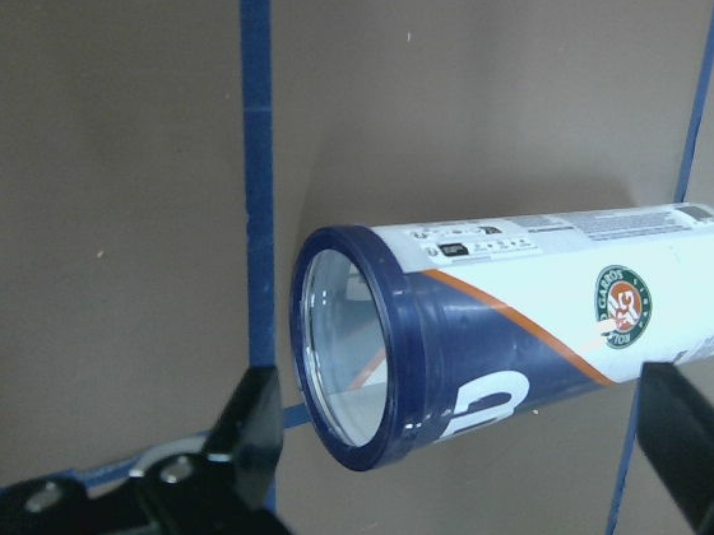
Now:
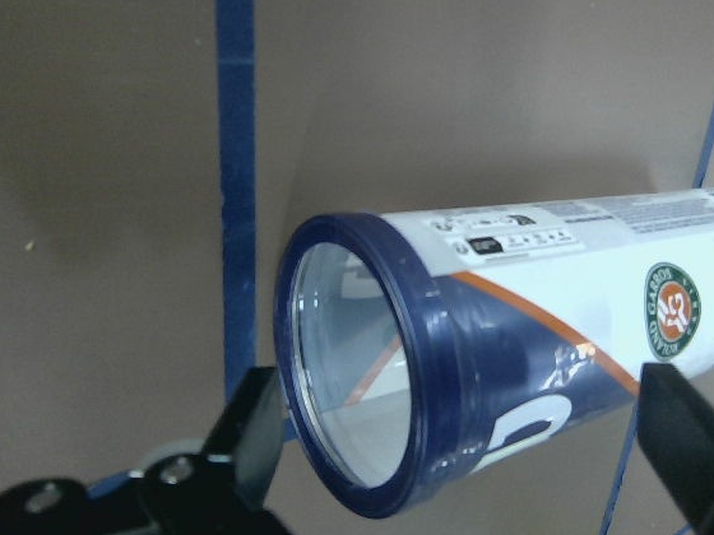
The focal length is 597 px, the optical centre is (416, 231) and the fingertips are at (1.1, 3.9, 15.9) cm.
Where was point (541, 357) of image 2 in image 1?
[498, 339]
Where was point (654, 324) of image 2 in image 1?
[605, 316]
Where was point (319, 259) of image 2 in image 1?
[326, 265]
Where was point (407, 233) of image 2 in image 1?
[388, 240]
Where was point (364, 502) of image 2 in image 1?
[355, 459]
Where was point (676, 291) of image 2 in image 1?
[626, 289]
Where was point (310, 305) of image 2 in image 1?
[319, 303]
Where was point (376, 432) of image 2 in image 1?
[371, 403]
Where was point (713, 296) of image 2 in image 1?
[666, 295]
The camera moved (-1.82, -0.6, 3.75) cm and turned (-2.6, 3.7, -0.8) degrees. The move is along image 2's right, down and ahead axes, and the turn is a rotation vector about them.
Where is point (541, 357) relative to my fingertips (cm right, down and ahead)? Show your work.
Match in image 1: (498, 339)
Lens distortion: small
Without the rotation = (498, 339) rotated by (2.6, -3.7, 0.8) degrees = (457, 311)
Parallax in x = 457 - 541 = -84 px
Pixels from centre = 457 - 416 = 41 px
Depth = (focal length * move right - pixels from centre * move ahead) / parallax = (597 * (-1.82) - 41 * 3.75) / (-84) = (-1086.54 - 153.75) / (-84) = -1240.29 / (-84) = 14.8 cm
Right of the camera = (x - centre x) * depth / focal length = (541 - 416) * 14.8 / 597 = 3.1 cm
Down from the camera = (y - centre y) * depth / focal length = (357 - 231) * 14.8 / 597 = 3.1 cm
Offset = (right, down, depth) - fingertips = (3.1, 3.1, 14.8) - (1.1, 3.9, 15.9) = (2.0, -0.8, -1.1) cm
Between the fingers? yes
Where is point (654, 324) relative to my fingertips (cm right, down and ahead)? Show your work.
Match in image 1: (605, 316)
Lens distortion: small
Without the rotation = (605, 316) rotated by (2.6, -3.7, 0.8) degrees = (561, 290)
Parallax in x = 561 - 654 = -93 px
Pixels from centre = 561 - 416 = 145 px
Depth = (focal length * move right - pixels from centre * move ahead) / parallax = (597 * (-1.82) - 145 * 3.75) / (-93) = (-1086.54 - 543.75) / (-93) = -1630.29 / (-93) = 17.5 cm
Right of the camera = (x - centre x) * depth / focal length = (654 - 416) * 17.5 / 597 = 7.0 cm
Down from the camera = (y - centre y) * depth / focal length = (324 - 231) * 17.5 / 597 = 2.7 cm
Offset = (right, down, depth) - fingertips = (7.0, 2.7, 17.5) - (1.1, 3.9, 15.9) = (5.9, -1.2, 1.6) cm
Between the fingers? no
